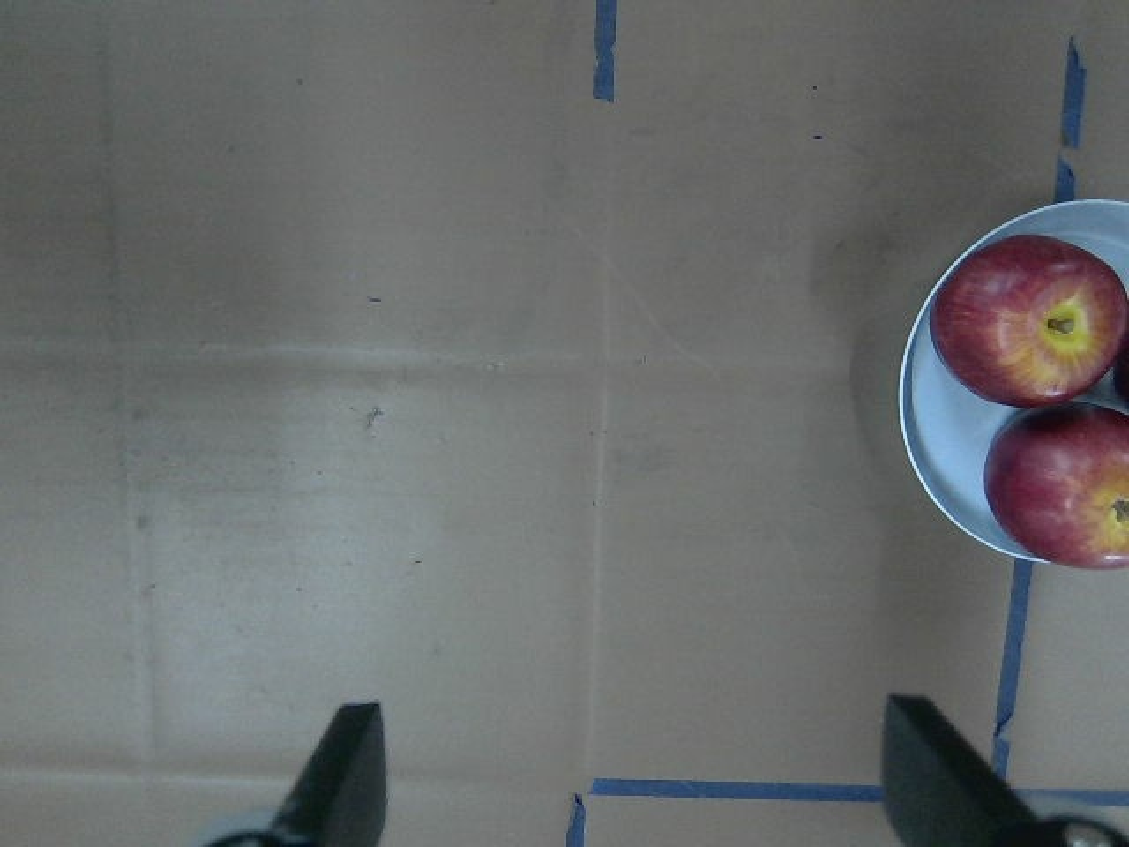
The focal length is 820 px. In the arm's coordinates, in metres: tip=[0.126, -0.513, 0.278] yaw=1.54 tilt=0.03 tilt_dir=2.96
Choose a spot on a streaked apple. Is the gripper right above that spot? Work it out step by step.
Streaked apple: pixel (1029, 318)
Going straight down, the gripper lands at: (593, 492)
Error right in the image ≈ 0.189 m
Error up in the image ≈ 0.086 m
Image right, in the arm's axes = (cos(yaw), sin(yaw)) = (cos(1.54), sin(1.54)) = (0.031, 1.000)
Image up, in the arm's axes = (-sin(yaw), cos(yaw)) = (-1.000, 0.031)
Move = error right × image right + error up × image up = 0.189 × (0.031, 1.000) + 0.086 × (-1.000, 0.031) = (-0.080, 0.192) m
Target = tip + move = (0.126, -0.513) + (-0.080, 0.192) = (0.046, -0.321) m
Distance to move = √((-0.080)² + 0.192²) = 0.208 m
Lined up (within 0.02 m)? 0.208 ≥ 0.02, so no
